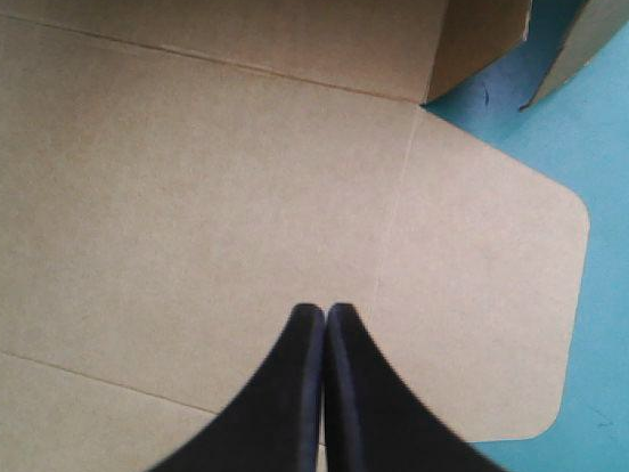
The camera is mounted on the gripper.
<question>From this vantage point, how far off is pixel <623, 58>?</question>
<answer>0.297m.</answer>
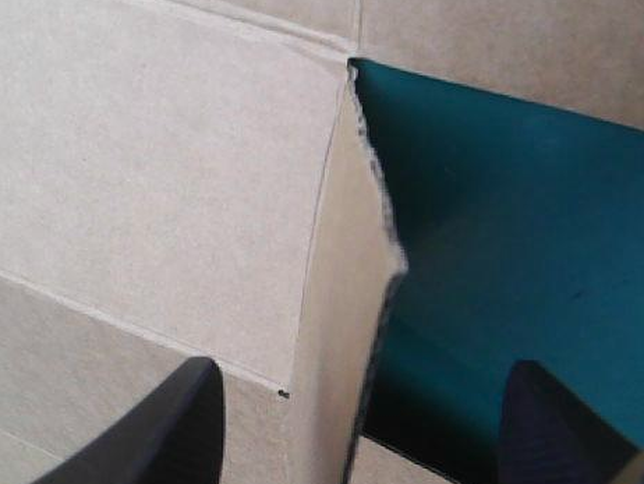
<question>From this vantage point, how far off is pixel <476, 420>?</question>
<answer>0.213m.</answer>
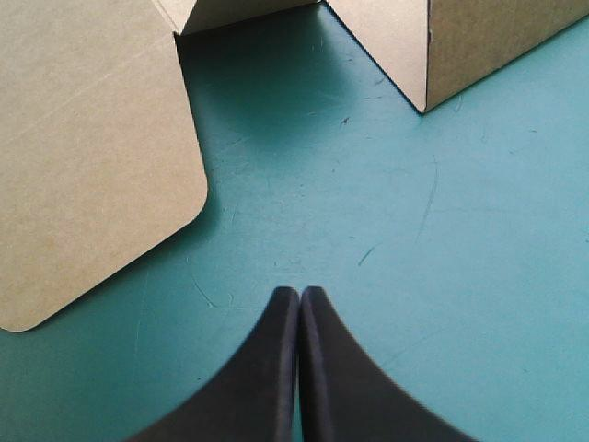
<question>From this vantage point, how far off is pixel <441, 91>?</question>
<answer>0.253m.</answer>
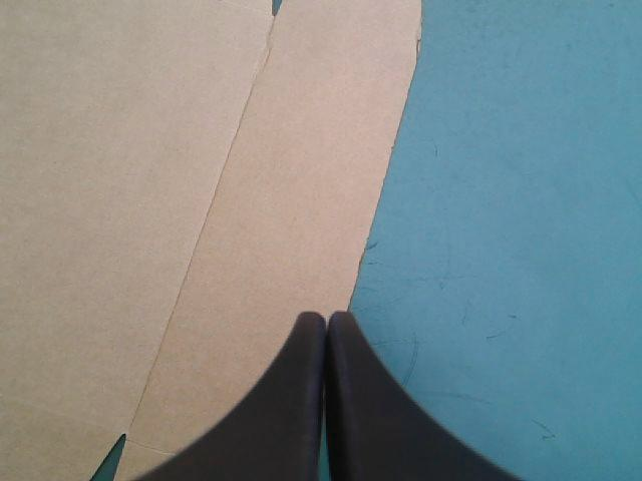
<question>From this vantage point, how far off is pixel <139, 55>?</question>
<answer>0.328m.</answer>
